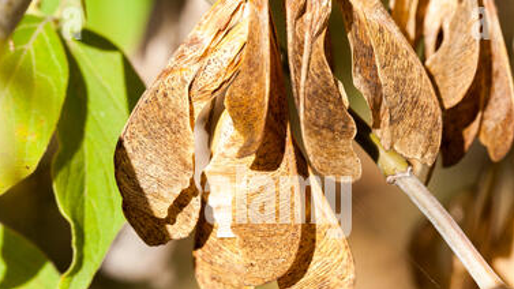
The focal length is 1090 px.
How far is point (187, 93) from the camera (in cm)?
12.1
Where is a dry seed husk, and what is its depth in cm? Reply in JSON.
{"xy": [319, 267], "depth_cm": 13.1}
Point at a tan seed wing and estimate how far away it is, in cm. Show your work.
Location: (257, 202)
Endpoints: (225, 112), (273, 280)
Apparent span = √((273 − 225)² + (280 − 112)²) = 175 px
Real span ≈ 2.0 cm
Depth = focal length × real span ÷ apparent span = 1090 × 2.0 ÷ 175 = 12.5 cm
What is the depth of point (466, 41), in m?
0.14
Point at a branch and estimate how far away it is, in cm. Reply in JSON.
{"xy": [432, 214], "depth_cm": 12.9}
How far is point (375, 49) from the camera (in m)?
0.12
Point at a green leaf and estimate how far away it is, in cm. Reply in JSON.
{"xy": [92, 154], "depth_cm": 15.1}
